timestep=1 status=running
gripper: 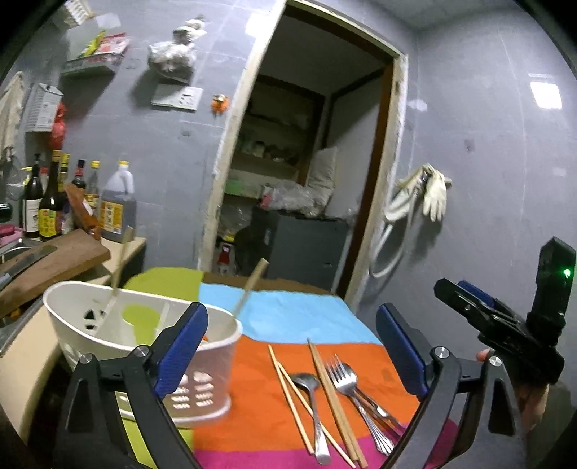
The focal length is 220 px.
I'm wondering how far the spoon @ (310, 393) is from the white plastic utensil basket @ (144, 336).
0.206 metres
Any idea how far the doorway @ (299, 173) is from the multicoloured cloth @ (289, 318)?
1.829 metres
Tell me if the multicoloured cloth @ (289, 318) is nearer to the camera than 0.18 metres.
nope
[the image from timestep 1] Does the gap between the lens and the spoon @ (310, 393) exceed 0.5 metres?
nope
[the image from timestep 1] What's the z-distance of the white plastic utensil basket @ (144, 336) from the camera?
0.175 metres
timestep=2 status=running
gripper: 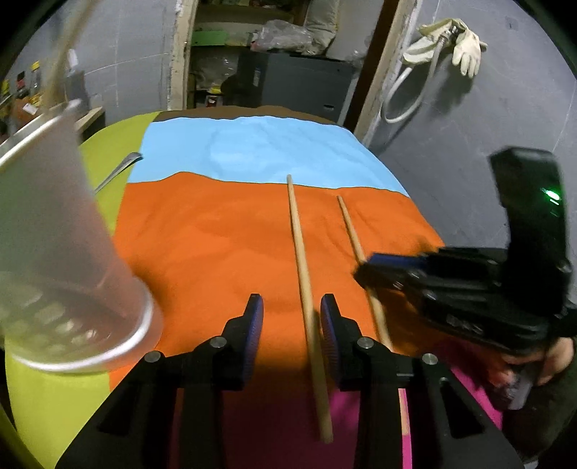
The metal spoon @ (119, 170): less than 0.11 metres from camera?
nope
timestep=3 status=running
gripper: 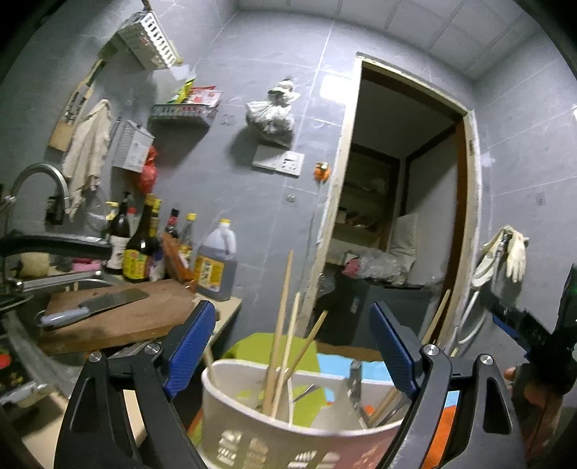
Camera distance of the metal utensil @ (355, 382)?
0.163 metres
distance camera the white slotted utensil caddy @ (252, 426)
0.102 metres
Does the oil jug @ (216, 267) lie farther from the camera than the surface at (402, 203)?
nope
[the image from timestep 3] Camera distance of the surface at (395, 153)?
1.906 metres
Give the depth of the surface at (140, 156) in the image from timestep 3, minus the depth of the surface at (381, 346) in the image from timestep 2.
0.514 metres
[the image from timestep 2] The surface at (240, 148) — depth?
0.236 metres
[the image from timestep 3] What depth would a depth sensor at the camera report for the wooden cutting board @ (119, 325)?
0.274 metres
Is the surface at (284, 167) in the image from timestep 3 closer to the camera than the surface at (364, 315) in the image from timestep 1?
yep
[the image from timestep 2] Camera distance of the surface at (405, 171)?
0.774 metres
